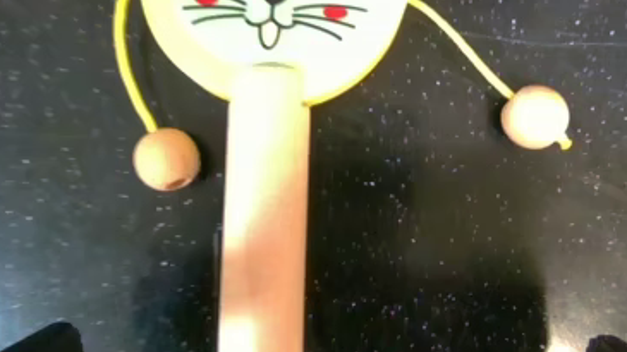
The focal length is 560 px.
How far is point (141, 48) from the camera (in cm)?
11.7
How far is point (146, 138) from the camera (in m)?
0.11
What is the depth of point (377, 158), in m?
0.12
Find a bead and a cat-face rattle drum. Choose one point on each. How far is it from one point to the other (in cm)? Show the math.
Bead: at (167, 160), depth: about 10.9 cm
Cat-face rattle drum: at (267, 110), depth: about 10.6 cm
Offset in the image plane: about 2.2 cm
Depth offset = 10.9 - 10.6 = 0.3 cm
Total distance = sqrt(offset in the image plane^2 + depth offset^2) = sqrt(2.2^2 + 0.3^2) = 2.2 cm
